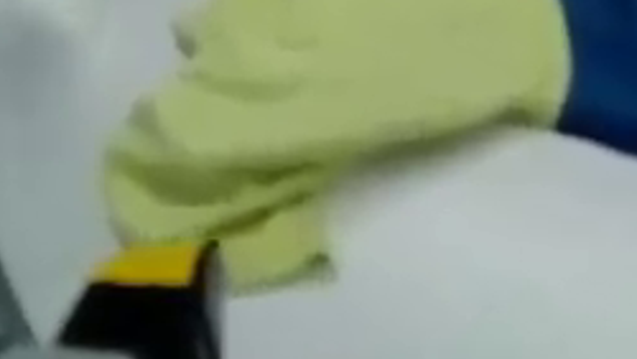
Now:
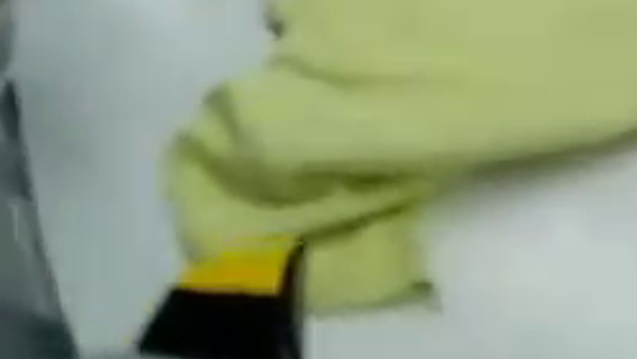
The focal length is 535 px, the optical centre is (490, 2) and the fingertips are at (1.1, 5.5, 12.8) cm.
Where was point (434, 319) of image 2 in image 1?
[331, 289]
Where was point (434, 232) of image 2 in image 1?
[329, 215]
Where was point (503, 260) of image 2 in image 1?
[389, 237]
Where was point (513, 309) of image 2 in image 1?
[401, 279]
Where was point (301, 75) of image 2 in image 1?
[212, 88]
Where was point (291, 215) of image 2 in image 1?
[207, 211]
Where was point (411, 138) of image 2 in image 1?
[306, 137]
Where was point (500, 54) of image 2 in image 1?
[380, 59]
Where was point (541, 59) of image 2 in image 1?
[414, 61]
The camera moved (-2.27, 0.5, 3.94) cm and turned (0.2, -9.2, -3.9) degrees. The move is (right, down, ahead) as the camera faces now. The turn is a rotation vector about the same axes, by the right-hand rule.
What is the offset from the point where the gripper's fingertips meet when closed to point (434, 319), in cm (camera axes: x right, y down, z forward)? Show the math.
Same point in image 1: (331, 289)
Lens distortion: significant, but it mostly cancels in the depth
With the camera's turn undone = (331, 289) rotated by (-0.2, 9.2, 3.9) degrees = (402, 273)
Disparity in y = 273 - 319 = -46 px
Pixels from centre = 273 - 2 = 271 px
Depth = (focal length * move down - pixels from centre * move ahead) / disparity = (535 * 0.5 - 271 * 3.94) / (-46) = (267.5 - 1067.74) / (-46) = -800.24 / (-46) = 17.4 cm
Right of the camera ≈ -2.1 cm
Down from the camera ≈ 11.9 cm
Offset = (right, down, depth) - fingertips = (-2.1, 11.9, 17.4) - (1.1, 5.5, 12.8) = (-3.2, 6.4, 4.6) cm
Between the fingers? no
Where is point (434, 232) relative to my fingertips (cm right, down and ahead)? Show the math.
Same point in image 1: (329, 215)
Lens distortion: too large to triangulate
Depth ≈ 20.8 cm
Right of the camera ≈ -2.3 cm
Down from the camera ≈ 9.6 cm
Offset = (right, down, depth) - fingertips = (-2.3, 9.6, 20.8) - (1.1, 5.5, 12.8) = (-3.4, 4.1, 8.0) cm
Between the fingers? no
